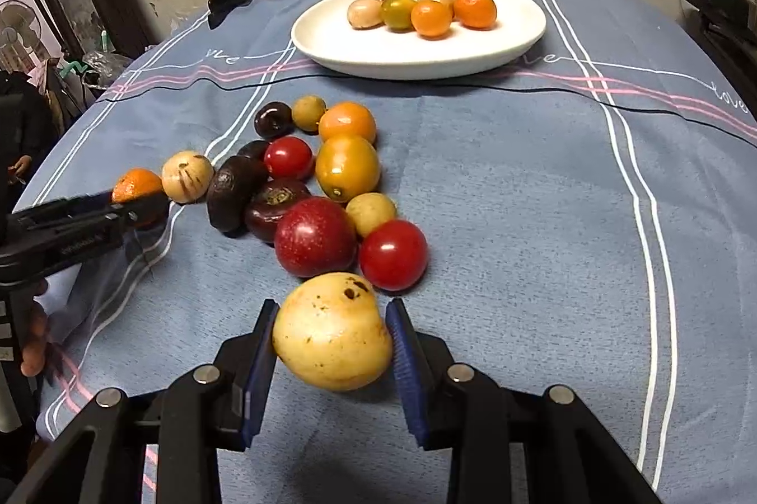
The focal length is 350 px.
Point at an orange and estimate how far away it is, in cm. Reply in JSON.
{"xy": [347, 117], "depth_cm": 20.9}
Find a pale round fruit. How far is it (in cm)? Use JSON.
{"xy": [328, 334], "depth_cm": 9.5}
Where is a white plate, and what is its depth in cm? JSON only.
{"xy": [322, 34], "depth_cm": 33.2}
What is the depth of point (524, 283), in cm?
14.4
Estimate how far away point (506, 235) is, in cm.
15.9
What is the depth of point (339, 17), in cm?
35.3
